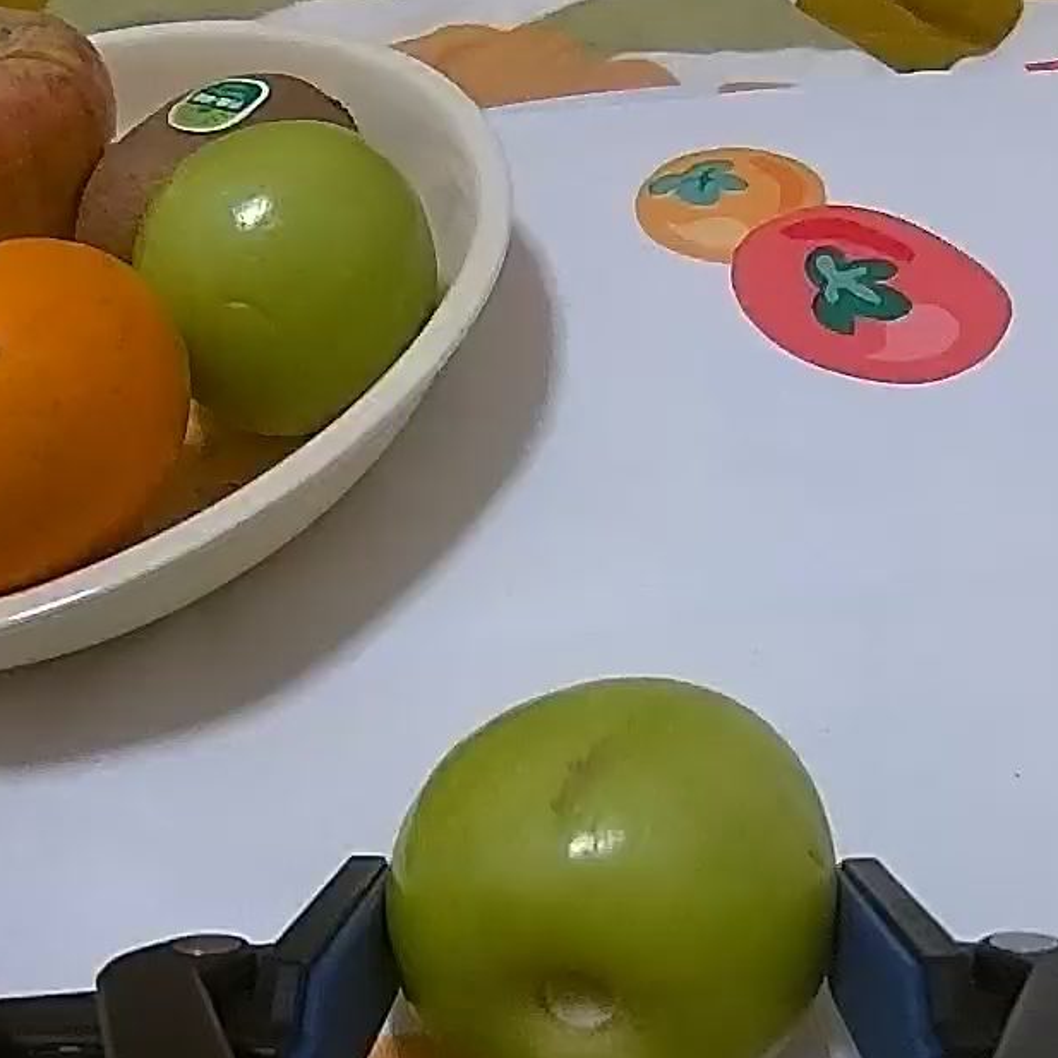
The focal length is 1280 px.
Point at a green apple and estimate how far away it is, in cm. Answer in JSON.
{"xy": [613, 901], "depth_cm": 11.6}
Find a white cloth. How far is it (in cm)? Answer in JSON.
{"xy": [1015, 592], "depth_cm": 21.3}
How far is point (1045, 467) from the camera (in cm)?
23.2
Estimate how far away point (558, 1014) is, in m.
0.121
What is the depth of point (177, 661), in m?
0.205
